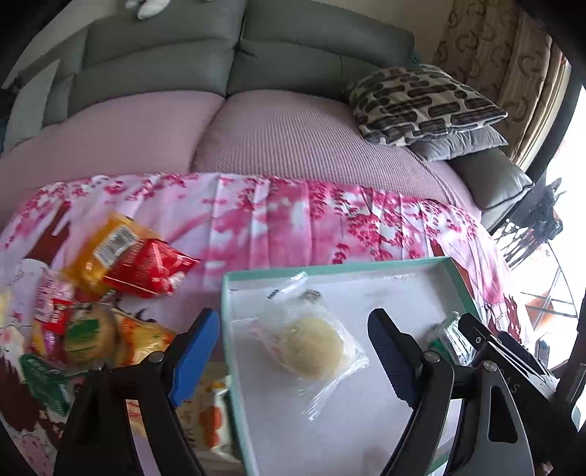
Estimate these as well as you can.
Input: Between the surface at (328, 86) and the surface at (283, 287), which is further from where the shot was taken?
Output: The surface at (328, 86)
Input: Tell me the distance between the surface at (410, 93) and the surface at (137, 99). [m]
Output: Around 0.835m
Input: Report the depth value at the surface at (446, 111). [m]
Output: Around 0.363m
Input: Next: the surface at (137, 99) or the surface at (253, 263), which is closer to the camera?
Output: The surface at (253, 263)
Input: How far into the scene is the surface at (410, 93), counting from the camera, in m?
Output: Around 0.398m
